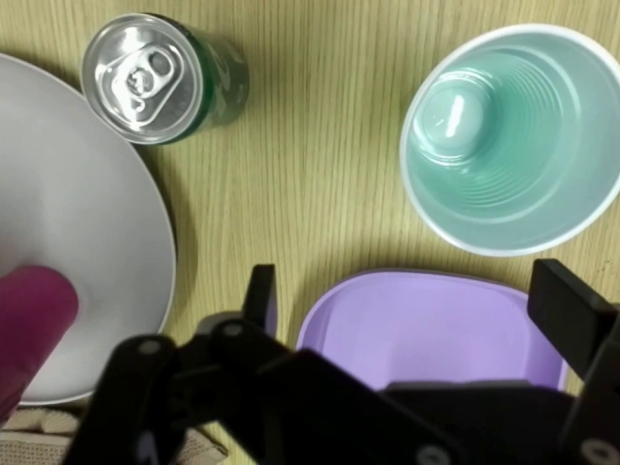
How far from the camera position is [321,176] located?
318 millimetres

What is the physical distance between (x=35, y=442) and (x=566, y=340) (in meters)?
0.41

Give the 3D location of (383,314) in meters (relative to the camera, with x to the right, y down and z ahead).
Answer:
(0.054, 0.059, 0.343)

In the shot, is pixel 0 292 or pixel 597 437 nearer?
pixel 597 437

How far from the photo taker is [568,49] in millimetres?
183

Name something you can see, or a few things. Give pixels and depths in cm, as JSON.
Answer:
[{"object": "green soda can", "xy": [143, 81], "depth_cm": 20.3}, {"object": "green cup", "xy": [516, 143], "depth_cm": 27.0}, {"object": "lilac plate", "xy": [420, 316], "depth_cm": 34.2}]

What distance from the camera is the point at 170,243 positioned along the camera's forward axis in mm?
332

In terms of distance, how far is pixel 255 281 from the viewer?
0.14 meters

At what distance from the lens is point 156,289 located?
344 mm

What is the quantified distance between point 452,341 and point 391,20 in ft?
0.73

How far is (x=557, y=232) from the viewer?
204mm

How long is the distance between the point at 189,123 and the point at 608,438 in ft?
0.61

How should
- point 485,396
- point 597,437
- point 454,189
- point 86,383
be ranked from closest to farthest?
point 597,437, point 485,396, point 454,189, point 86,383

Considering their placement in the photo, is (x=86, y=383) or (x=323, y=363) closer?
(x=323, y=363)

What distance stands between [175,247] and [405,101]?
186 mm

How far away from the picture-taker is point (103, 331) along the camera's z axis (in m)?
0.36

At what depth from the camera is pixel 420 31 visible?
28.7 centimetres

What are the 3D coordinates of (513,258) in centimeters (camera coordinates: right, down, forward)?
(14.0, 1.8, 32.6)
